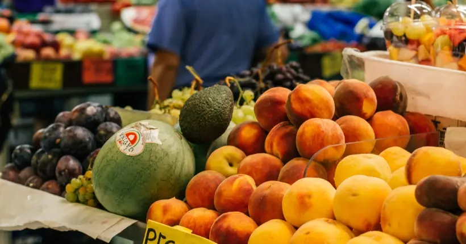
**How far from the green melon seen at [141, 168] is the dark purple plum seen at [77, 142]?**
approximately 0.22 meters

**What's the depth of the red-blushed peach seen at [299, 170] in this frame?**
approximately 1.36 meters

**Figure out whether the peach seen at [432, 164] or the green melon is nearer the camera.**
the peach

